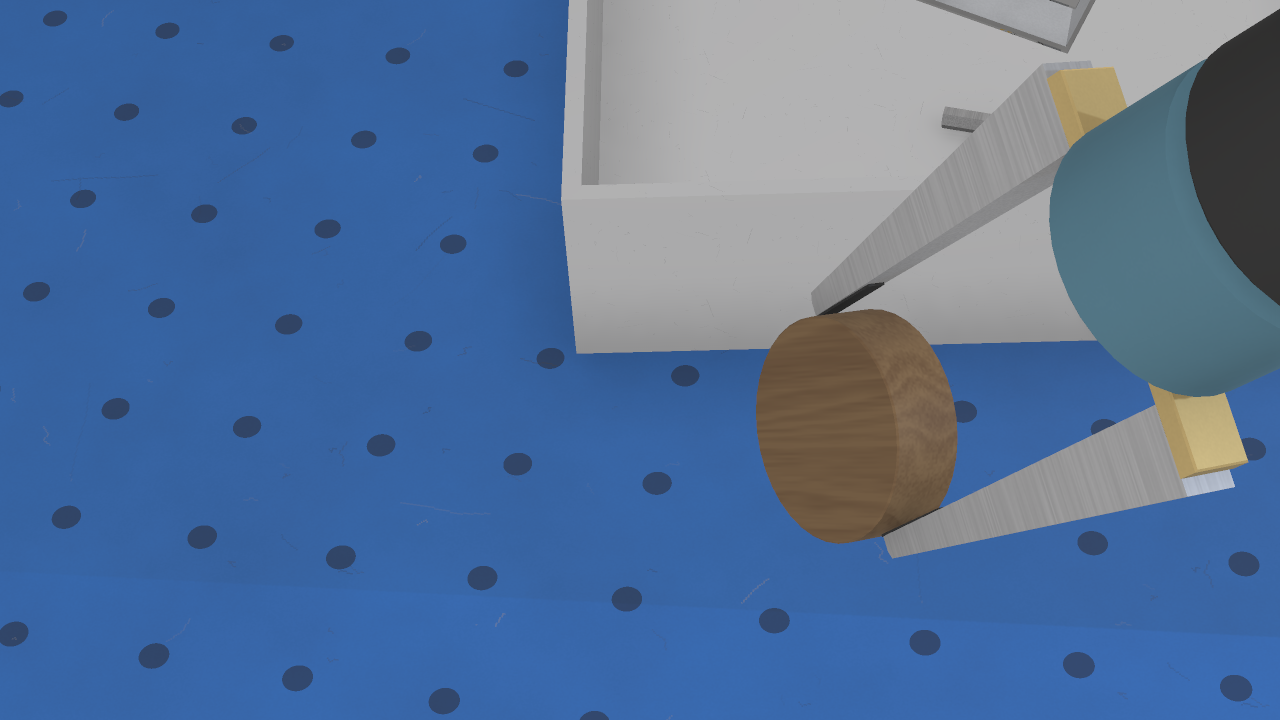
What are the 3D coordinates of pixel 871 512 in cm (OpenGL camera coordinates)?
(6.1, -4.0, -64.9)

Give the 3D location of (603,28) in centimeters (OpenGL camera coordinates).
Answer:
(-1.4, 12.9, -95.0)

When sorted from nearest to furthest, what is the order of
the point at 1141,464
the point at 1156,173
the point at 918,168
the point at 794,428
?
1. the point at 1156,173
2. the point at 1141,464
3. the point at 794,428
4. the point at 918,168

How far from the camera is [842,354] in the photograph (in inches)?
25.65

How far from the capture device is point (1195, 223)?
0.513 metres

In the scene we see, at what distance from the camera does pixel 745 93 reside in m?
0.922

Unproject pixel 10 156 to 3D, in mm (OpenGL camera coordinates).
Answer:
(-237, 77, -923)

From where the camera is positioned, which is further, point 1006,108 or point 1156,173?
point 1006,108

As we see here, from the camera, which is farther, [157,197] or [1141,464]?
[157,197]

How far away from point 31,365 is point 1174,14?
44.7cm

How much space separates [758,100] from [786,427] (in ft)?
0.885

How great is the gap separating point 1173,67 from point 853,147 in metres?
0.128

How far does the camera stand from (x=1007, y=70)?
3.030 ft

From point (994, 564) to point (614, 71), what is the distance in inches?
10.41

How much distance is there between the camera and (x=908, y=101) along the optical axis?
915mm

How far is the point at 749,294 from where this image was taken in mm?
821

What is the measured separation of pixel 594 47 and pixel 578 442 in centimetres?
15.8

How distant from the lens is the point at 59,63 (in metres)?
0.956

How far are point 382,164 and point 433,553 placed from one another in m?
0.183

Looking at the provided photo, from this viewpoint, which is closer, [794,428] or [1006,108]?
[1006,108]

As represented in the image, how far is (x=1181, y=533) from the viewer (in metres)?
0.782

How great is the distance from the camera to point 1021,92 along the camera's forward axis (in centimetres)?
58.8

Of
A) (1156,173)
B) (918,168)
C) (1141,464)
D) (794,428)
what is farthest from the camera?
(918,168)
